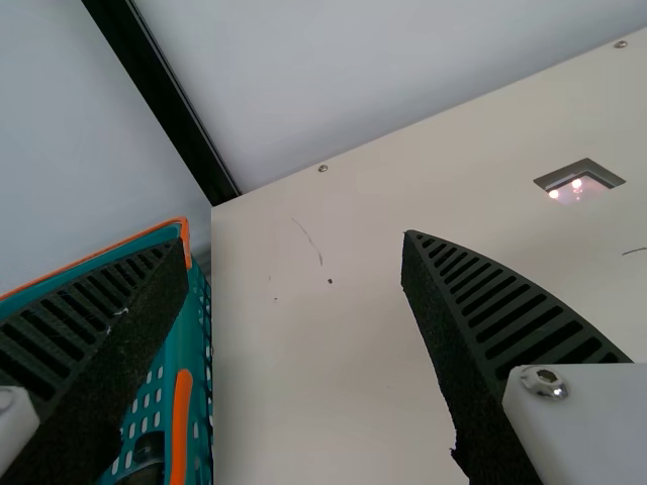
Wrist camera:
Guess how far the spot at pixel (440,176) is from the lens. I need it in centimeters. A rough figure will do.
Close to 45 centimeters.
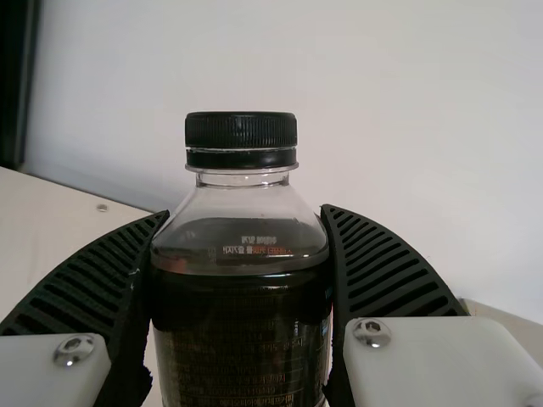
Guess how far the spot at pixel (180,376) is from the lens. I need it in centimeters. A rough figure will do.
Close to 9 centimeters.
